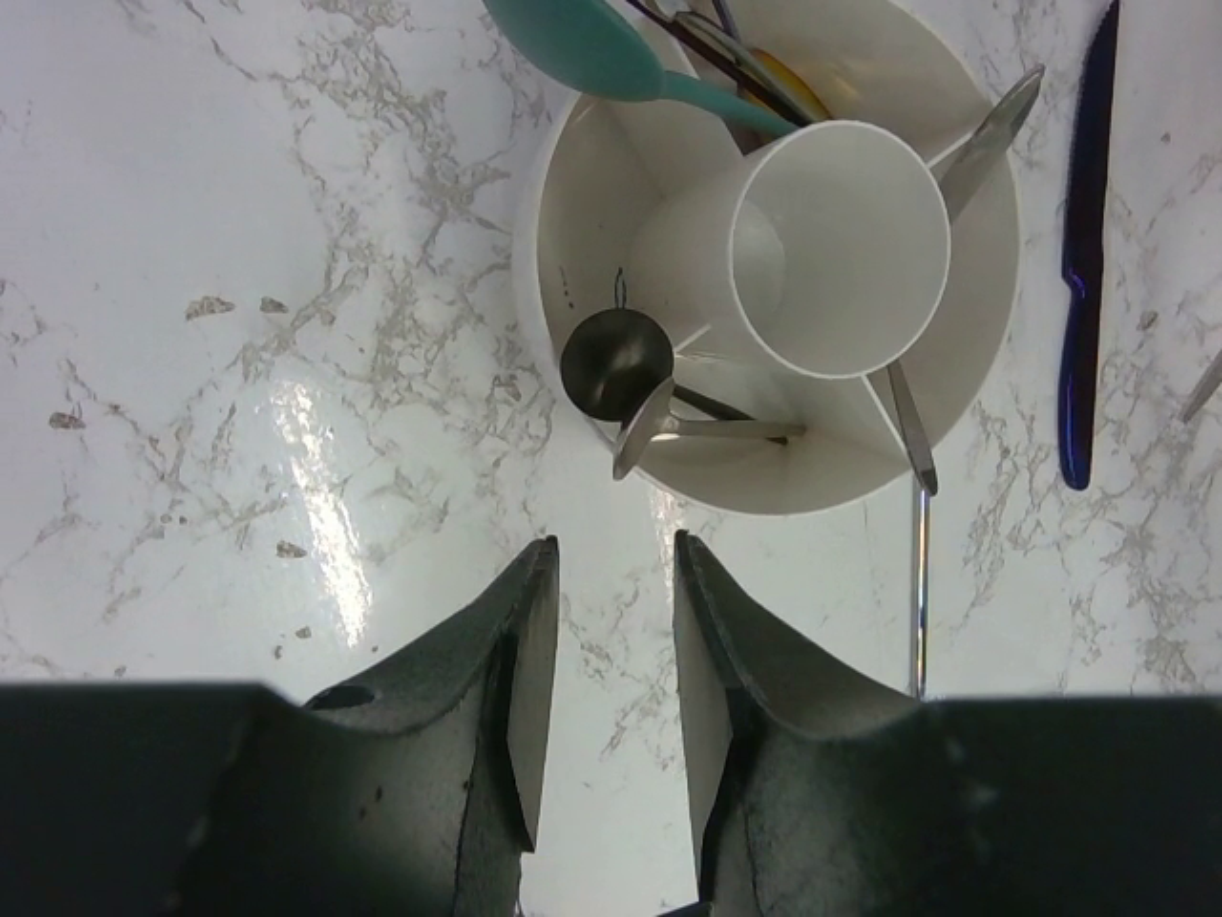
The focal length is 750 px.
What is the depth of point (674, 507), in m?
0.315
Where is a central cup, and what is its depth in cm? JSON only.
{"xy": [808, 253], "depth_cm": 25.3}
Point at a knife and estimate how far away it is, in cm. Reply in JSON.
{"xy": [1093, 134], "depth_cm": 32.7}
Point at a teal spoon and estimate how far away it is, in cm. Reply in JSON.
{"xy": [575, 39], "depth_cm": 14.0}
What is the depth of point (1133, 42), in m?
0.327
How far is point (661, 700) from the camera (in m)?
0.332
